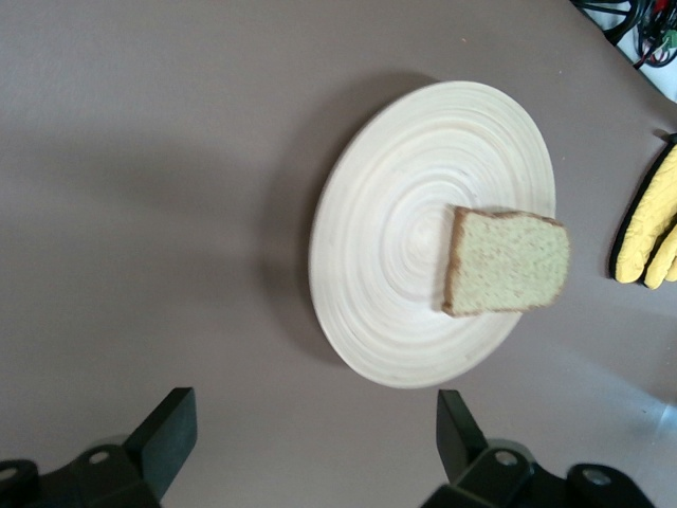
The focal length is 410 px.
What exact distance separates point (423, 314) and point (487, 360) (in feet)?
0.572

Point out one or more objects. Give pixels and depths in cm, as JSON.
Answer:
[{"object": "plate", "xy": [402, 243], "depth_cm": 41.2}]

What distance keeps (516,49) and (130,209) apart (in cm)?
41.4

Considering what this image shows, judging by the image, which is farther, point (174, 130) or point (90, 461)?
point (174, 130)

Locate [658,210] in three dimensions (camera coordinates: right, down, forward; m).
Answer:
(0.504, -0.077, 0.646)

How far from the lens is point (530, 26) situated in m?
0.435

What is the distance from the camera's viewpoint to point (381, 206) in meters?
0.383

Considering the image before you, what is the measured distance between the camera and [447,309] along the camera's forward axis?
0.445 meters

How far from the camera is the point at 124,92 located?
0.273 meters

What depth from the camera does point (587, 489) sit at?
91 mm

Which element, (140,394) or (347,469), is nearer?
(140,394)

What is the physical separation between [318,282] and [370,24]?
0.224m

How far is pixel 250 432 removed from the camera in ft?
1.295

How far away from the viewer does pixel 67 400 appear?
305 mm

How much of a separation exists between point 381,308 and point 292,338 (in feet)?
0.305

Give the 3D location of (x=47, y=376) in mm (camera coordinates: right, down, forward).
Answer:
(-214, 85, 295)

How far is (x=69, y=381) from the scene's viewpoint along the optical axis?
0.303m

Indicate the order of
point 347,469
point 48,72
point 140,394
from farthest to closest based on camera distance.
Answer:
point 347,469 → point 140,394 → point 48,72
